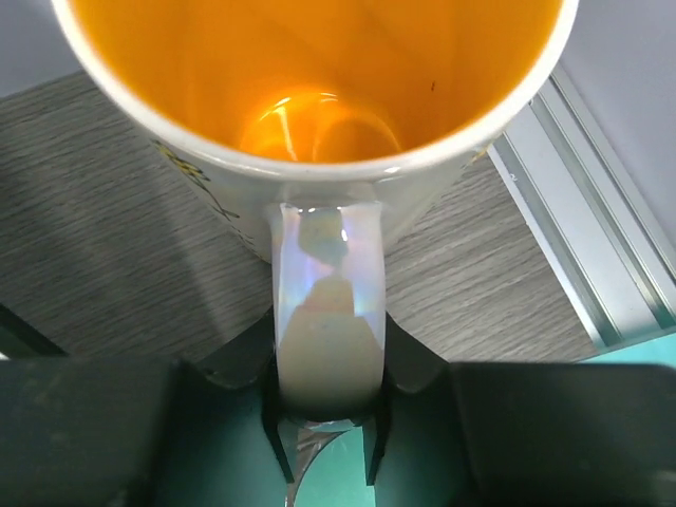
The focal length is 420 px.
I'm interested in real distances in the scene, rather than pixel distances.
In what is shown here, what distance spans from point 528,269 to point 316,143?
0.354 feet

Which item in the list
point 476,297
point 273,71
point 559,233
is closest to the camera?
point 273,71

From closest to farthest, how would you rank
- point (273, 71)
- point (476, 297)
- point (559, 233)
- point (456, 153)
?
point (456, 153) < point (273, 71) < point (476, 297) < point (559, 233)

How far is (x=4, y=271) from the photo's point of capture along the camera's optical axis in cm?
17.0

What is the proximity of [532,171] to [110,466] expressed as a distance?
0.720 ft

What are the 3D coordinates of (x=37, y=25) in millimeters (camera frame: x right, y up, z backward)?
(-133, 100, -181)

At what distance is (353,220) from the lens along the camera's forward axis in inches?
2.83

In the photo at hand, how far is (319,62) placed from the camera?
15.5cm

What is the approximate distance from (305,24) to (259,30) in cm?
1.6

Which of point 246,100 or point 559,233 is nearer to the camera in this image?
point 246,100

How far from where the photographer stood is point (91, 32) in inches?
2.60

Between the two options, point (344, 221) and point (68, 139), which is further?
point (68, 139)

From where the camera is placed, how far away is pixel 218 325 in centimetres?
17.0

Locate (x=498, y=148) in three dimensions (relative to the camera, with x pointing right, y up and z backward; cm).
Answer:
(8.1, 5.4, -21.1)

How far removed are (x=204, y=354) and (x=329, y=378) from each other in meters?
0.107

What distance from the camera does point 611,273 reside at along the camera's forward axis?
0.198m

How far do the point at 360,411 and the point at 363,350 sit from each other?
0.014 metres

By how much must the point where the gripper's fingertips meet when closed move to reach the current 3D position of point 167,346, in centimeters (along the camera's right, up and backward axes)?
(-6.7, -2.0, -1.8)

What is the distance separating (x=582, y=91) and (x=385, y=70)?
151 mm

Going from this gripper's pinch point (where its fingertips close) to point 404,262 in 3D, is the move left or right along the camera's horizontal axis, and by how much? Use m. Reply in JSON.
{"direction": "right", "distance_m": 0.031}

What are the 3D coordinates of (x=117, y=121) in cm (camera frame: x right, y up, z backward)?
(-10.1, 6.0, -18.7)

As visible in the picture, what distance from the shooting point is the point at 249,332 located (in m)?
0.103

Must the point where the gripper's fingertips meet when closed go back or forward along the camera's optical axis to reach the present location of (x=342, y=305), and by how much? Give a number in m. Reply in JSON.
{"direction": "back", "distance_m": 0.076}

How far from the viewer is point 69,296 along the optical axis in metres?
0.169

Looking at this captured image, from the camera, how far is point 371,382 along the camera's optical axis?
0.079 meters

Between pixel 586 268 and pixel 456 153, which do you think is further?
pixel 586 268

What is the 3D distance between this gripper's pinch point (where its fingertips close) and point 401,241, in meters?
0.050
